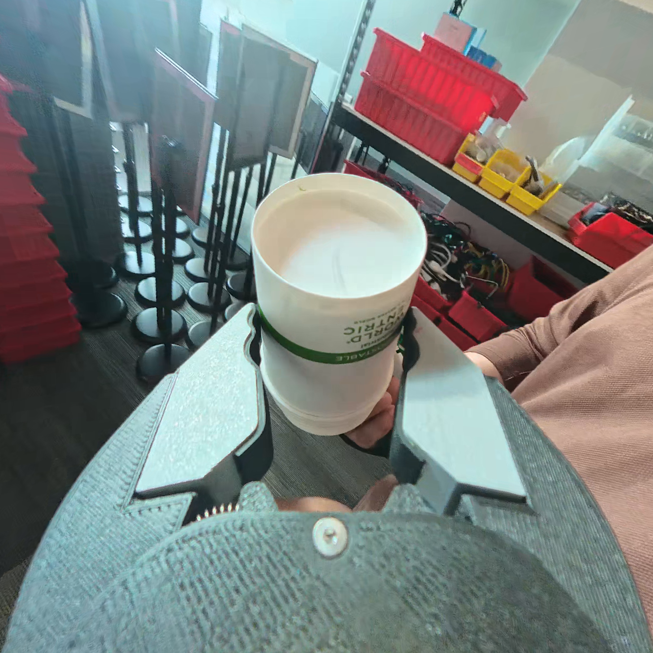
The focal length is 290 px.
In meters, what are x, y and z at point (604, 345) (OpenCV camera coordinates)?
(0.227, 0.016, 0.232)

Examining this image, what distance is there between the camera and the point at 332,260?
0.325ft

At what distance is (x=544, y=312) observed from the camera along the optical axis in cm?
110.4

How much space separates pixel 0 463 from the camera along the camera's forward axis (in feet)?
3.094

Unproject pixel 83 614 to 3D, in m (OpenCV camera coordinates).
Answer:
(-0.037, 0.044, 0.044)

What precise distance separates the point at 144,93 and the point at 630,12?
1.658 meters

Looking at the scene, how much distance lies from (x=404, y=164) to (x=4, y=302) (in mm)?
1409

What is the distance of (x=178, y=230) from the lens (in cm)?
205.8

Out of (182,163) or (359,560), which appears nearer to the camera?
(359,560)

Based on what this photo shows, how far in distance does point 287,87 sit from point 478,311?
97.6 cm

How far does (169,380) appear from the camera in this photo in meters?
0.088

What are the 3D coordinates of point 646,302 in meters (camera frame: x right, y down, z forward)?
(0.258, -0.019, 0.229)

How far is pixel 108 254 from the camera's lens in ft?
5.478

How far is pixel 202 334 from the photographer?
5.048 ft

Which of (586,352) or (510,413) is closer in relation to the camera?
(510,413)

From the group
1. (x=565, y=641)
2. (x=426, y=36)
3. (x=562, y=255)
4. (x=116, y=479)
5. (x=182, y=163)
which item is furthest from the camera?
(x=426, y=36)

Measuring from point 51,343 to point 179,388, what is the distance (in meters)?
1.560

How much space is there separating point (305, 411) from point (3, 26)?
1.296 m

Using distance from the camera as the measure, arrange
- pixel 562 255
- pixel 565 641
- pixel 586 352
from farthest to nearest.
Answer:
pixel 562 255, pixel 586 352, pixel 565 641

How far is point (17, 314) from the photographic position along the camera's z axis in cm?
104.7

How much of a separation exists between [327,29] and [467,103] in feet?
4.377

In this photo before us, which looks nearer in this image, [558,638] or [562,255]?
[558,638]

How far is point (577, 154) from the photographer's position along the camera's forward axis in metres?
1.032
